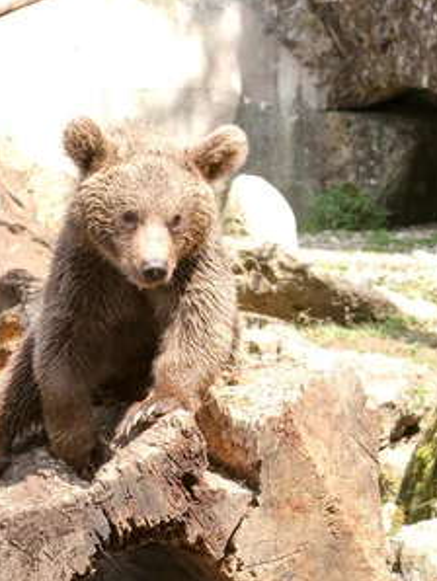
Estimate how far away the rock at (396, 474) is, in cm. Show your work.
Opposite edges: (406, 439), (383, 504)
True size ≈ 29.7 cm
Apparent size = √((406 - 383)² + (504 - 439)²) = 69 px
Focal length ≈ 1530 px
Distance = focal length × true size / apparent size = 1530 × 29.7 / 69 = 658.6 cm
